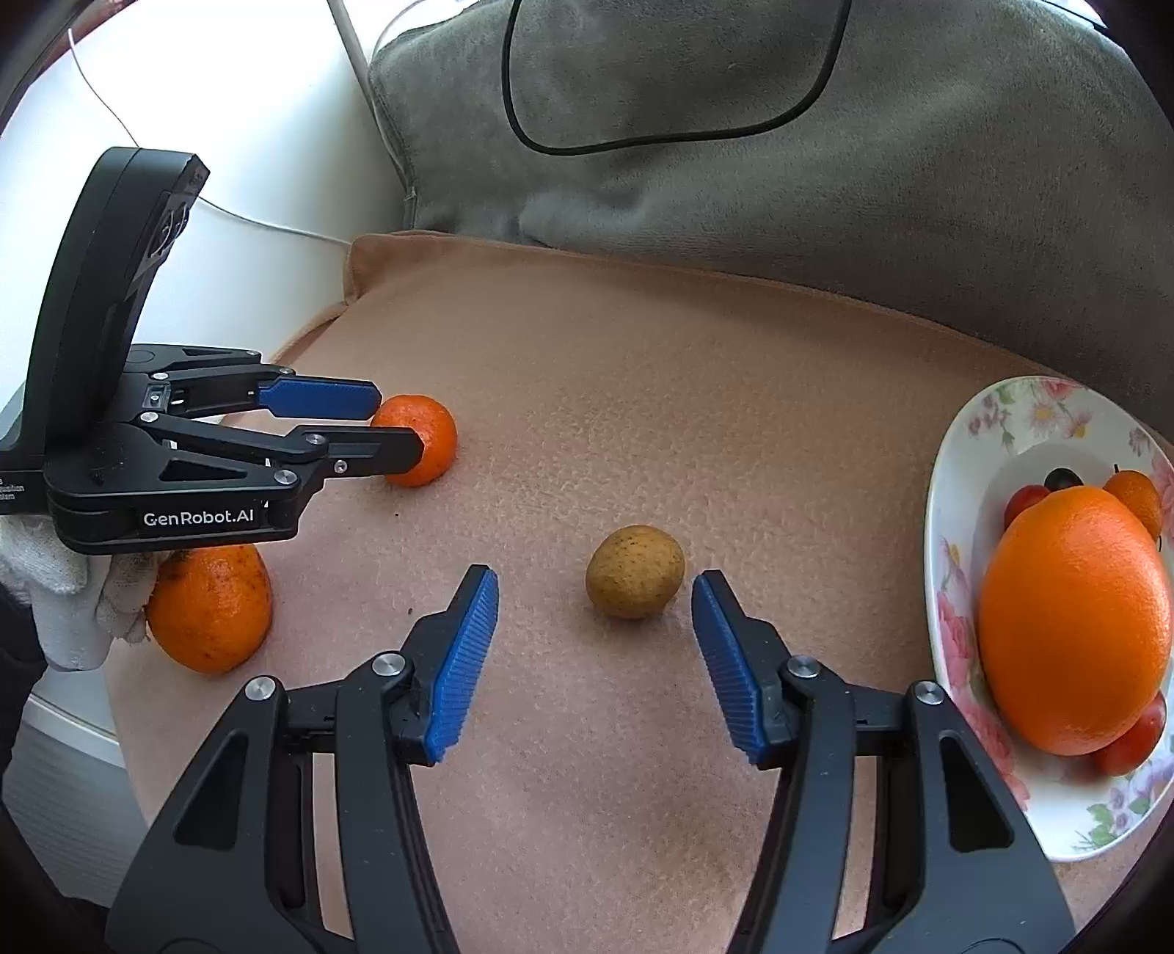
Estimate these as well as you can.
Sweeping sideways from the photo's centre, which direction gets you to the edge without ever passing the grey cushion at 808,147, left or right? left
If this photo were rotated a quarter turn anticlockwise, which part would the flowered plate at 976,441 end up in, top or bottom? top
